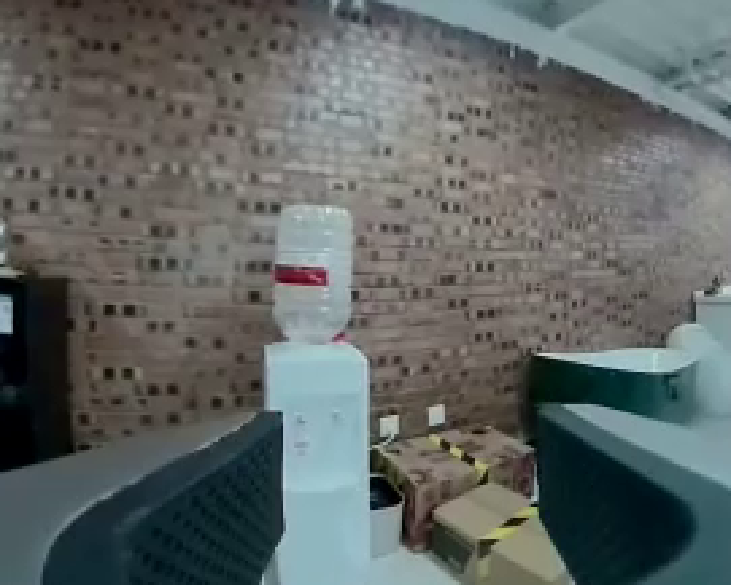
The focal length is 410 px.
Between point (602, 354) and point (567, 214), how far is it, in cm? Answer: 93.8 centimeters
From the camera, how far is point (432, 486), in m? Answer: 1.505 meters
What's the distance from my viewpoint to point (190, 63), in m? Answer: 1.442 meters
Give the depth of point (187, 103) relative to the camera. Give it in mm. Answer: 1461 millimeters
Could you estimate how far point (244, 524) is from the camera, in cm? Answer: 8.6 centimeters
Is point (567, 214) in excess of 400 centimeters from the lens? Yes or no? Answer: No
